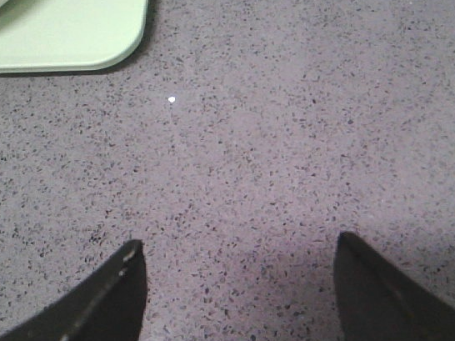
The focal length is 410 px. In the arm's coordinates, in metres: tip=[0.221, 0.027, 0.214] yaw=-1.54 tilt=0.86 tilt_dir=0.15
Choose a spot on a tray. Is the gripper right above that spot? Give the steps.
Tray: at (75, 22)
Spot straight below the gripper: (277, 315)
Error right in the picture ≈ -0.140 m
Error up in the picture ≈ 0.208 m
Picture right, in the arm's axes = (cos(yaw), sin(yaw)) = (cos(-1.54), sin(-1.54)) = (0.031, -1.000)
Picture up, in the arm's axes = (-sin(yaw), cos(yaw)) = (1.000, 0.031)
Move = error right × picture right + error up × picture up = -0.140 × (0.031, -1.000) + 0.208 × (1.000, 0.031) = (0.204, 0.146) m
Goal = tip + move = (0.221, 0.027) + (0.204, 0.146) = (0.425, 0.173) m
Distance to move = √(0.204² + 0.146²) = 0.251 m
Lined up (within 0.02 m)? 0.251 ≥ 0.02, so no
